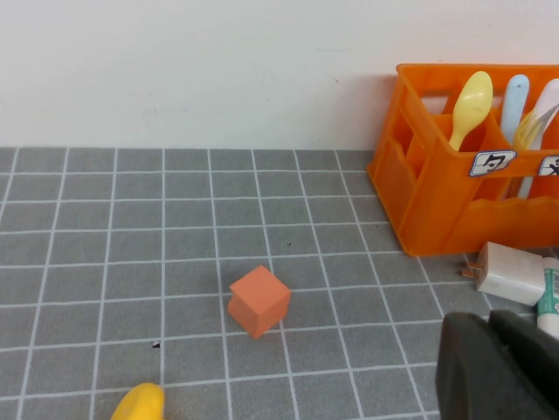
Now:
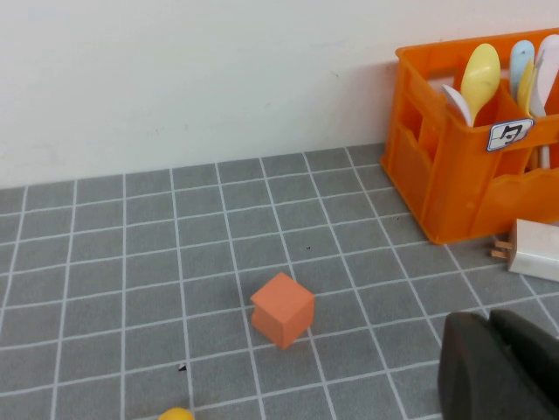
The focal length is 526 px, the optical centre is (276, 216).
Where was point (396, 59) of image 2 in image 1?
[395, 73]
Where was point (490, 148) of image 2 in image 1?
[472, 173]
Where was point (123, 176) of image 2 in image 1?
[115, 150]
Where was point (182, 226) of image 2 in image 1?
[169, 207]
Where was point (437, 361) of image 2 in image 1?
[397, 366]
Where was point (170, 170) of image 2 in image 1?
[163, 150]
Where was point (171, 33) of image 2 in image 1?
[183, 18]
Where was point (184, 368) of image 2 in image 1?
[158, 346]
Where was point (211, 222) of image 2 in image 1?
[198, 207]
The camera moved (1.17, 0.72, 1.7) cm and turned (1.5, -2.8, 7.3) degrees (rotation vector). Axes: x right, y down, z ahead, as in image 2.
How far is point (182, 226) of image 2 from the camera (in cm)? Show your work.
Same point in image 1: (169, 207)
Lens distortion: small
Without the rotation = (169, 207) rotated by (-1.5, 2.8, -7.3) degrees = (196, 233)
Disparity in x = 196 - 182 = 14 px
Pixels from centre = 196 - 276 = -80 px
Depth = (focal length × move right - pixels from centre × move ahead) / disparity = (526 × 1.17 - (-80) × 1.7) / 14 = (615.42 - (-136)) / 14 = 751.42 / 14 = 53.7 cm
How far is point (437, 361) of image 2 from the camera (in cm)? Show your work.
Same point in image 1: (397, 366)
Lens distortion: small
Without the rotation = (397, 366) rotated by (-1.5, 2.8, -7.3) degrees = (445, 364)
Disparity in x = 445 - 437 = 8 px, too small to triangulate
Depth by eye ≈ 42.3 cm
